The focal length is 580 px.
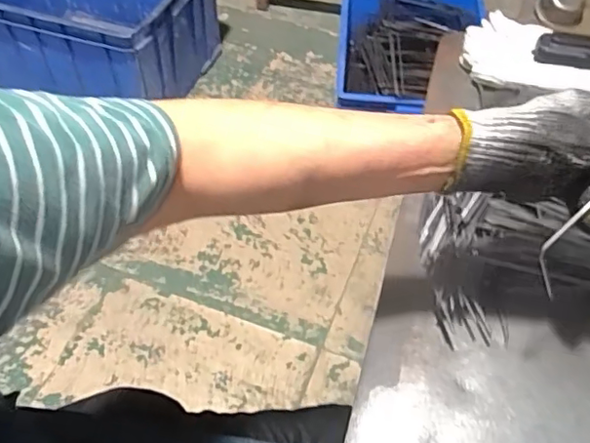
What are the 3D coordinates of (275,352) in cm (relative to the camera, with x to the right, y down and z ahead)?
(-4.1, 27.6, 125.1)

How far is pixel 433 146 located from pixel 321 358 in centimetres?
93.1

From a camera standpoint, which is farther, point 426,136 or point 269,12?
point 269,12

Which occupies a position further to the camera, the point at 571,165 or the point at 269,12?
the point at 269,12

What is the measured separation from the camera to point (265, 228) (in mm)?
1436

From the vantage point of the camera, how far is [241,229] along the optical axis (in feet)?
4.699

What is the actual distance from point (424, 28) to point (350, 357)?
100.7cm

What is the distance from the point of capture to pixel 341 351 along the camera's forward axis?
1.248 meters

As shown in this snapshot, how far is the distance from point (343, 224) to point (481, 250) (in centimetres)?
92.2

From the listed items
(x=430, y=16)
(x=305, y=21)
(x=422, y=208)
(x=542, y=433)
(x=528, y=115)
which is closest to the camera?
(x=528, y=115)

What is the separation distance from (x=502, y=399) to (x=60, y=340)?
104.6cm

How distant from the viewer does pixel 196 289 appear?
1.337 metres

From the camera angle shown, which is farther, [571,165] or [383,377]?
[383,377]

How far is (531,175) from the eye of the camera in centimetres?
37.5

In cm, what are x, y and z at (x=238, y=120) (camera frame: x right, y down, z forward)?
(-3.7, -6.6, 38.0)

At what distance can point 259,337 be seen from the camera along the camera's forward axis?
4.164ft

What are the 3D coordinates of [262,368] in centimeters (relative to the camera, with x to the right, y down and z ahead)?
(-6.6, 30.3, 122.8)

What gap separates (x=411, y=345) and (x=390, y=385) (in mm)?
39

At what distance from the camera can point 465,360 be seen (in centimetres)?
48.3

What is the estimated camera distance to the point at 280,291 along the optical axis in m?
1.340

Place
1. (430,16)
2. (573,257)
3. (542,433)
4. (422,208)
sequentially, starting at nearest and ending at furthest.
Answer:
1. (542,433)
2. (573,257)
3. (422,208)
4. (430,16)

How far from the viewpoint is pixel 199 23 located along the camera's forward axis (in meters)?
1.607

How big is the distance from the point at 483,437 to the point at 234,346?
86.0 centimetres
